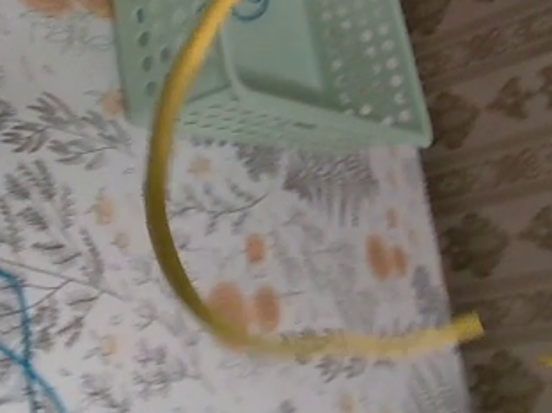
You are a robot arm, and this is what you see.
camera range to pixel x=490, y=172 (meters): 0.75
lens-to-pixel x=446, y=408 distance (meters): 0.64
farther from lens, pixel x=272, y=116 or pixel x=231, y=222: pixel x=231, y=222
